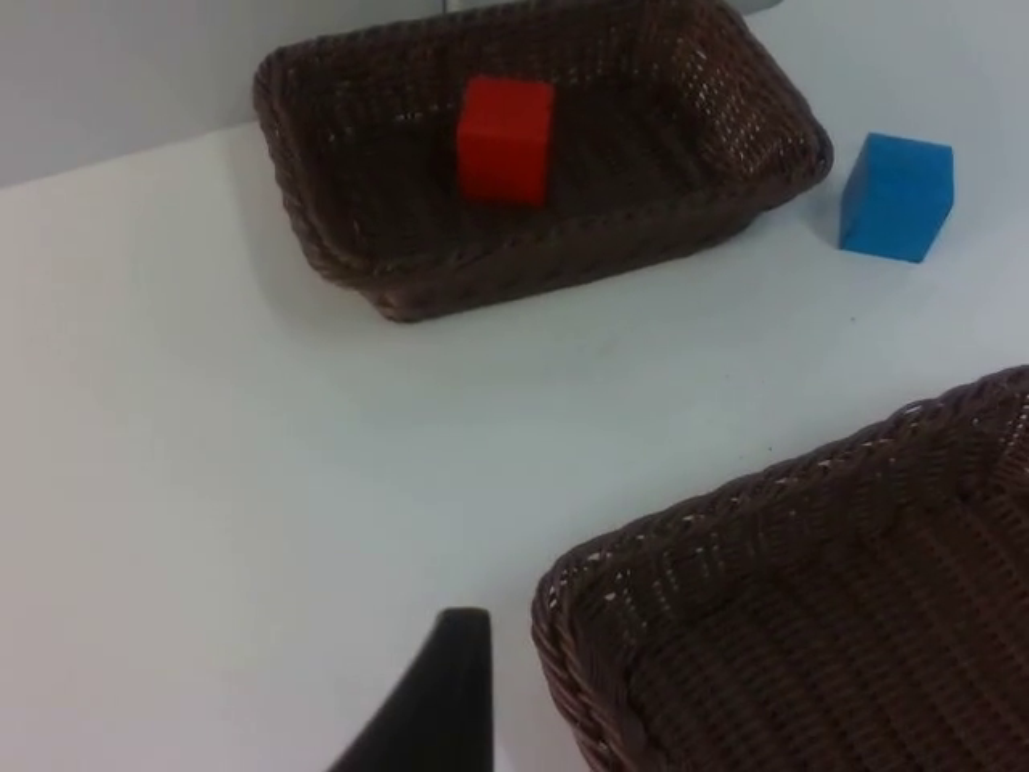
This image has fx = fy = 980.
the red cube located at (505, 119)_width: 0.049m
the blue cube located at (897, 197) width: 0.063m
